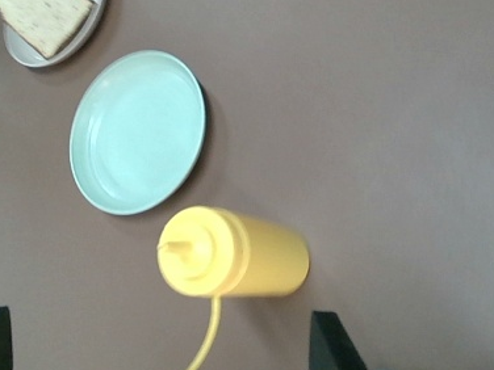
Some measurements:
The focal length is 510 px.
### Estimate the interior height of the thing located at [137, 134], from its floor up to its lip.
1.7cm

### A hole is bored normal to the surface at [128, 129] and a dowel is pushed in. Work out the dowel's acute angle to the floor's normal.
2 degrees

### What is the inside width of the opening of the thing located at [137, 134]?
18.6cm

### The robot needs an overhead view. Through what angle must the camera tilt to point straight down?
28 degrees

